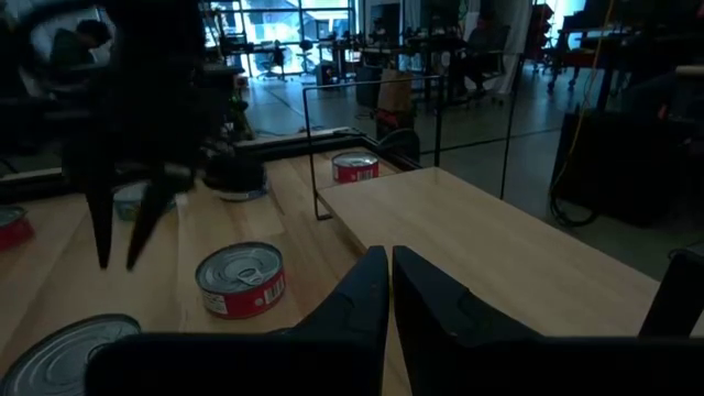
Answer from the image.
**Question:** Camera distance of the red-labelled tin located at (239,278)?
(A) 34 centimetres
(B) 57 centimetres
(C) 21 centimetres
(D) 12 centimetres
**Answer:** A

**Question:** Find the distance between the spot at pixel (251,29) and the camera.
(A) 385 centimetres
(B) 213 centimetres
(C) 696 centimetres
**Answer:** A

**Question:** What distance is the spot at pixel (508,311) from the camera at?
(A) 27 centimetres
(B) 4 centimetres
(C) 7 centimetres
(D) 14 centimetres
**Answer:** A

**Question:** Checking: how far is the spot at pixel (344,107) from my camera right now?
(A) 1685 centimetres
(B) 860 centimetres
(C) 439 centimetres
(D) 3304 centimetres
**Answer:** C

**Question:** If I drew a straight line from the spot at pixel (670,212) to the red-labelled tin located at (239,278), how long would it be?
(A) 411 centimetres
(B) 274 centimetres
**Answer:** B

**Question:** Is the spot at pixel (611,67) further away from the camera than the spot at pixel (508,47)?
(A) No
(B) Yes
**Answer:** A

**Question:** Could you tell me how far apart the spot at pixel (284,36) and the spot at pixel (508,311) really are?
(A) 428 centimetres
(B) 640 centimetres
(C) 957 centimetres
**Answer:** A

